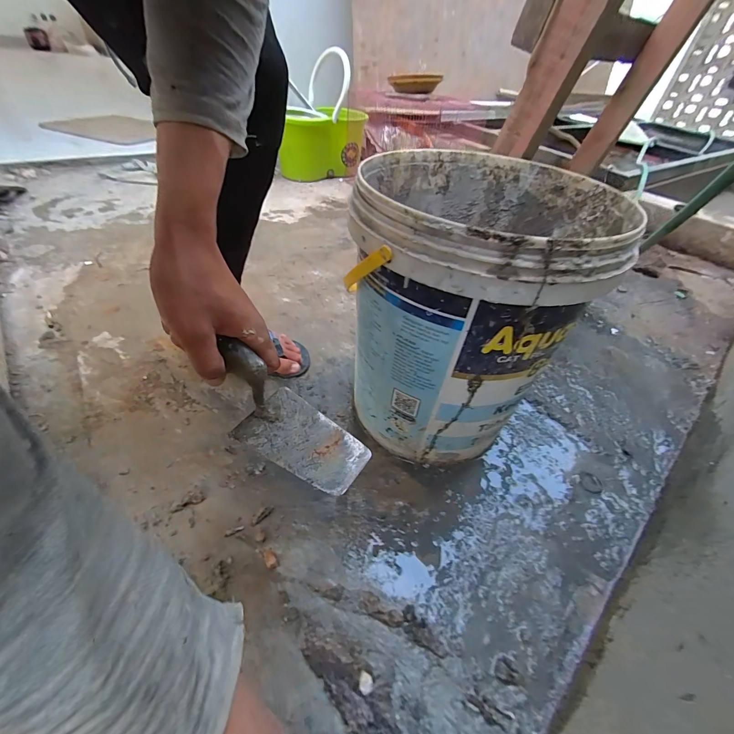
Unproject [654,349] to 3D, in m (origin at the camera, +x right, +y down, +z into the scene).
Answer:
(0.677, -0.040, 0.783)

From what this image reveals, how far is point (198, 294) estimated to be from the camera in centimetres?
23.9

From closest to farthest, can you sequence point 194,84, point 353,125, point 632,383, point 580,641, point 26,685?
point 26,685 < point 194,84 < point 580,641 < point 632,383 < point 353,125

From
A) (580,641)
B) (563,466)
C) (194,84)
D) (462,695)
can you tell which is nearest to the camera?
(194,84)

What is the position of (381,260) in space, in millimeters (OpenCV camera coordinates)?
(14, -102, 319)

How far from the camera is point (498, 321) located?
321 millimetres

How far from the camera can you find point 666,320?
2.848 ft

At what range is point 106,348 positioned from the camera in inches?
25.68

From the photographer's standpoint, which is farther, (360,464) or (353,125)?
(353,125)

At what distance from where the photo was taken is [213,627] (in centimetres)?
22.0

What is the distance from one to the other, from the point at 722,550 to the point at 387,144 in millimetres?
1819

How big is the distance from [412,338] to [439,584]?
306 mm

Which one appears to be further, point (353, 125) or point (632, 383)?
point (353, 125)

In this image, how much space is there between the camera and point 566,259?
0.271 meters

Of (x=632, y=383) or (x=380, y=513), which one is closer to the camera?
(x=380, y=513)

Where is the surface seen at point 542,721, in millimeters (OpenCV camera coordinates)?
(174, 351, 330)

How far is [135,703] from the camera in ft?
0.559

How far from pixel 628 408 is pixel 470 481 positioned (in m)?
0.389

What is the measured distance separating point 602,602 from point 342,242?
1034mm

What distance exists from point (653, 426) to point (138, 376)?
0.957m

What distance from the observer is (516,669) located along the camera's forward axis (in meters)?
0.357

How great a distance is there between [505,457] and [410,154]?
47.7 cm

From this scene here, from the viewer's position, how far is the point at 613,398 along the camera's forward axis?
2.185ft
